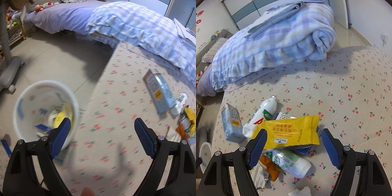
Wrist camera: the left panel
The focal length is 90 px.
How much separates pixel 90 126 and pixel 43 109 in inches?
9.46

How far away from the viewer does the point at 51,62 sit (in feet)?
2.188

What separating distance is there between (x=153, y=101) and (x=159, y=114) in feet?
0.132

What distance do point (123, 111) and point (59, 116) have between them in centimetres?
21.2

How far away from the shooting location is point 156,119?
7.88 inches

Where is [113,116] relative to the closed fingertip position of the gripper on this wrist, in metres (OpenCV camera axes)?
(0.027, 0.009, 0.065)

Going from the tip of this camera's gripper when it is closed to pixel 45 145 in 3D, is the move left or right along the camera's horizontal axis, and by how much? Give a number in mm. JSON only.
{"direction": "left", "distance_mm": 52}

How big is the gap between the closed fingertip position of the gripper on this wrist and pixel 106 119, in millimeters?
64

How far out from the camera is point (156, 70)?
0.207 m

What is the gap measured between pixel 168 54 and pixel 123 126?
32.3cm

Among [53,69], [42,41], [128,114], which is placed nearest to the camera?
[128,114]

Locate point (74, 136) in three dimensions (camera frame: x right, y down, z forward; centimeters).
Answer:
(-4.7, 7.7, 17.1)

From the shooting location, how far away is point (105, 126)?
185 mm

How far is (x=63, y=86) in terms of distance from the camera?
22.4cm

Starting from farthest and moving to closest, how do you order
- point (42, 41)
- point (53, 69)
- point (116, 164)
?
1. point (42, 41)
2. point (53, 69)
3. point (116, 164)

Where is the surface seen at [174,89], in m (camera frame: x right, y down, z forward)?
(0.281, -0.029, 0.255)

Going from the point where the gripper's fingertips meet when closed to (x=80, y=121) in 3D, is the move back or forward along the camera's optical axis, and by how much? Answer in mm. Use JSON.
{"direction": "forward", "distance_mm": 52}

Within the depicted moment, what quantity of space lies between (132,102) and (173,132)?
0.506 feet

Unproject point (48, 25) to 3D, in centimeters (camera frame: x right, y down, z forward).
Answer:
(-52.4, -72.7, 62.0)

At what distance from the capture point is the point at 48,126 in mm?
329

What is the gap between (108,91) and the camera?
0.223 metres

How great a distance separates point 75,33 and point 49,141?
944 millimetres

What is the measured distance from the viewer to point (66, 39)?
0.839 m

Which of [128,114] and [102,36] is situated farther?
[102,36]

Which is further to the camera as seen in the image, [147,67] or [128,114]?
[147,67]

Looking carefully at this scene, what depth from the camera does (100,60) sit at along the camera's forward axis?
713 mm

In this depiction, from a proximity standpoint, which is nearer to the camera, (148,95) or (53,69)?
(148,95)
